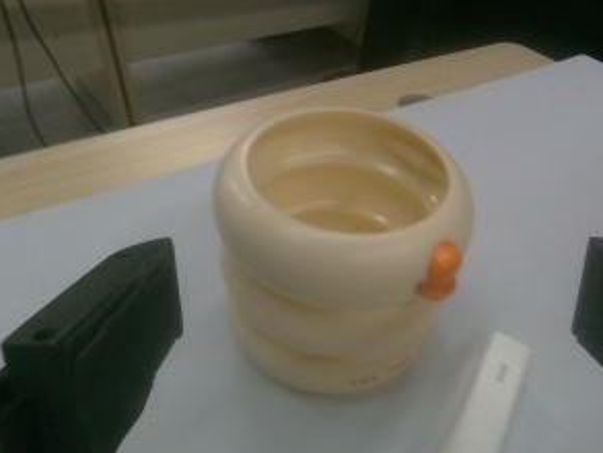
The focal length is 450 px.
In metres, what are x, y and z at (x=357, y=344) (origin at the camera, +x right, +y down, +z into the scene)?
(0.022, 0.046, 0.172)

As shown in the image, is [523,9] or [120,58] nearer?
[523,9]

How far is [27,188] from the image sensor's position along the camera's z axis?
0.332 meters

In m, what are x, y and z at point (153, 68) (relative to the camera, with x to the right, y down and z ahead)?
(-0.592, -0.634, 1.841)

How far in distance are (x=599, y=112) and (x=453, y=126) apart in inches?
6.59

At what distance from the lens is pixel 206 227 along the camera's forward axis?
0.919ft

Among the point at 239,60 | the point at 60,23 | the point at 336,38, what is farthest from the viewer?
the point at 336,38

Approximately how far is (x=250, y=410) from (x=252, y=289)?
0.217ft

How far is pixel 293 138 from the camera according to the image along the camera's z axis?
200 mm

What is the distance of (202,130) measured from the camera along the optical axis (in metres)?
0.397

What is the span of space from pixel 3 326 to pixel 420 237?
20.7cm

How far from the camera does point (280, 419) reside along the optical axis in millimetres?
198

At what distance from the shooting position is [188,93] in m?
1.727

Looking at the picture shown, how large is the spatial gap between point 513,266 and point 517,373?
0.090m

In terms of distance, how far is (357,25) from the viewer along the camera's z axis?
1.930 meters

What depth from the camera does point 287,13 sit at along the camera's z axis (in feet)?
5.044

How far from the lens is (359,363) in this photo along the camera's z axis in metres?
0.183

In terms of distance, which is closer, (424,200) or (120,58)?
(424,200)

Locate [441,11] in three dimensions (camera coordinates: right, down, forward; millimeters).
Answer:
(404, -619, 1258)

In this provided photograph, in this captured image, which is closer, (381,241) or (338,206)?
(381,241)

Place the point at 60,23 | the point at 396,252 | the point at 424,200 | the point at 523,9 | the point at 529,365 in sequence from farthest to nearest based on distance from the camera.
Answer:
1. the point at 60,23
2. the point at 523,9
3. the point at 529,365
4. the point at 424,200
5. the point at 396,252

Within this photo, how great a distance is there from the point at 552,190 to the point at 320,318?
0.252 m

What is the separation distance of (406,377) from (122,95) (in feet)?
4.606
